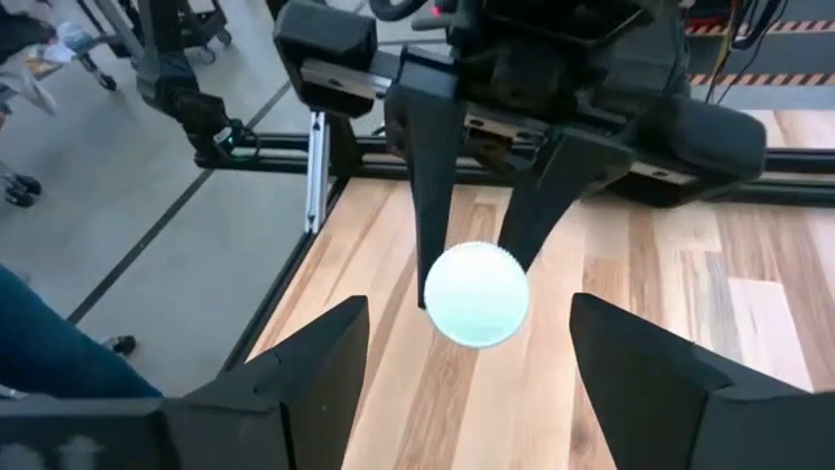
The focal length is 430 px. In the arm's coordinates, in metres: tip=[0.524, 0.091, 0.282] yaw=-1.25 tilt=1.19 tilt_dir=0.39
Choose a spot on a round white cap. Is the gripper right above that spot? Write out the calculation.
Round white cap: at (476, 297)
Spot straight below the gripper: (466, 309)
Gap right in the image ≈ 0.003 m
Gap up in the image ≈ 0.002 m
Image right, in the arm's axes = (cos(yaw), sin(yaw)) = (cos(-1.25), sin(-1.25)) = (0.315, -0.949)
Image up, in the arm's axes = (-sin(yaw), cos(yaw)) = (0.949, 0.315)
Move = gap right * image right + gap up * image up = 0.003 * (0.315, -0.949) + 0.002 * (0.949, 0.315) = (0.003, -0.002) m
New position = tip + move = (0.524, 0.091) + (0.003, -0.002) = (0.527, 0.089) m
Distance to move = sqrt(0.003^2 + (-0.002)^2) = 0.004 m
Lined up (within 0.02 m)? 0.004 < 0.02, so yes
